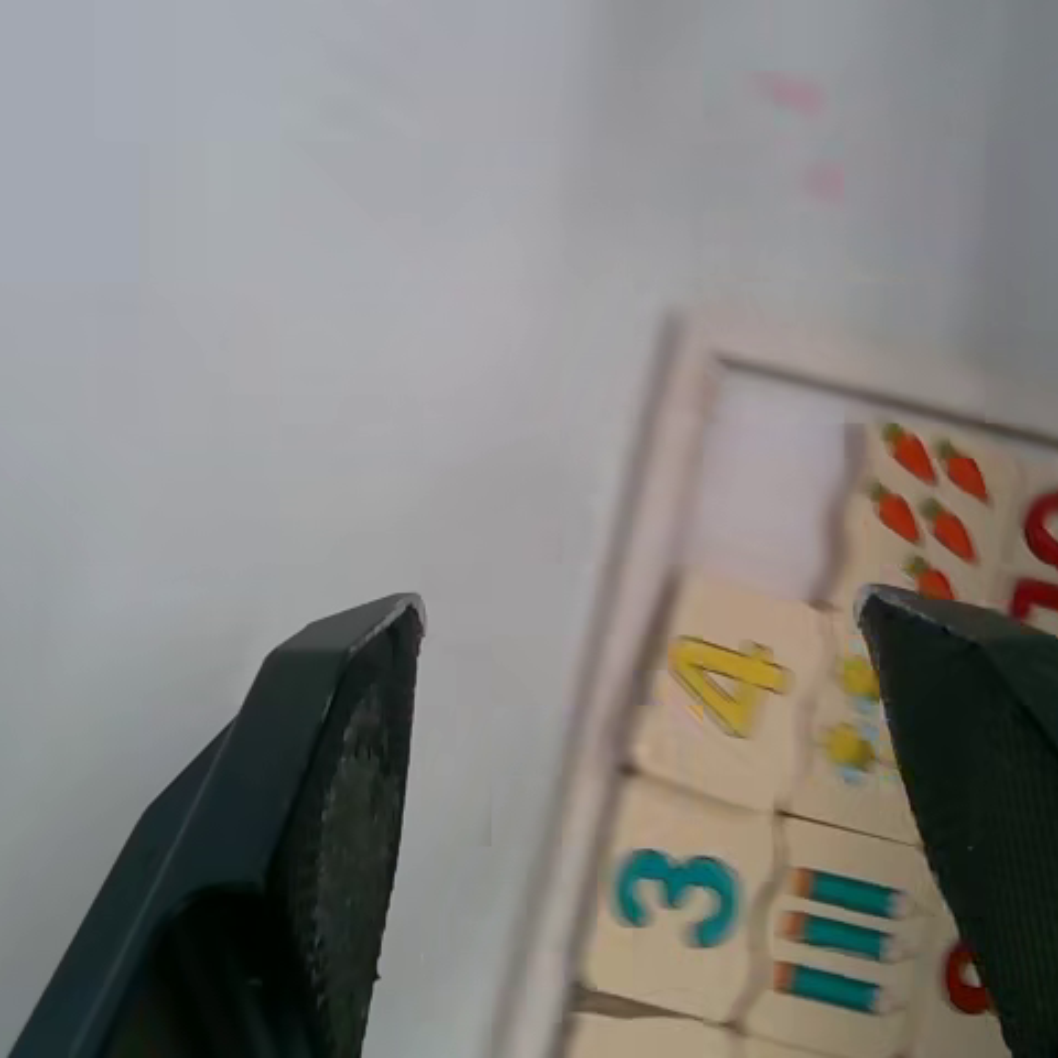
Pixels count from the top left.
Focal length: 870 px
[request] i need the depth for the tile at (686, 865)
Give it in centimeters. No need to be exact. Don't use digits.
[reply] fifteen centimetres
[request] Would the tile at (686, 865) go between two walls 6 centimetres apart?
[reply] yes
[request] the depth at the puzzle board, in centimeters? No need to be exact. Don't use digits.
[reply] fifteen centimetres
